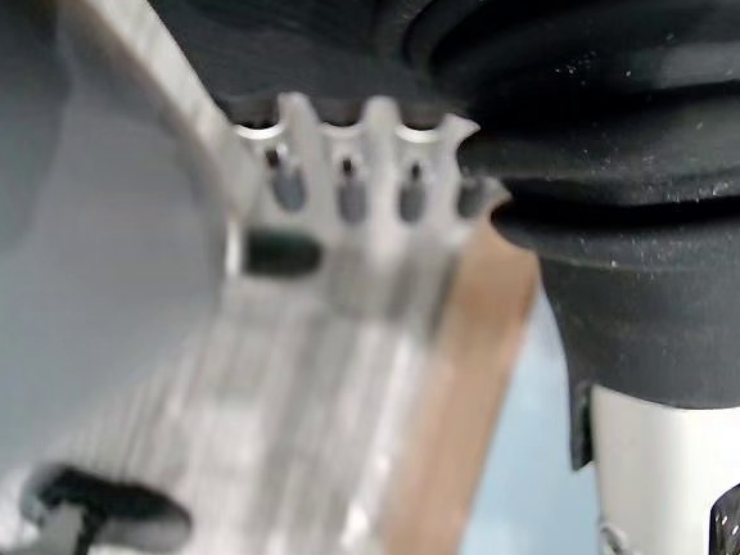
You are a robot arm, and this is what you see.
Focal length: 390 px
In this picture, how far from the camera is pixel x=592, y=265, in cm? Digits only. 6.5
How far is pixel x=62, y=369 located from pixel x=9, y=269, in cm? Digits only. 4.7
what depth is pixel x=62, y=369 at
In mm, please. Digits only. 131
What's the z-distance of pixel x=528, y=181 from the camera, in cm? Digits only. 7.4
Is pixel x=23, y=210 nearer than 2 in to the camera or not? Nope
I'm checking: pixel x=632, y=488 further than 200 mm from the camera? Nope
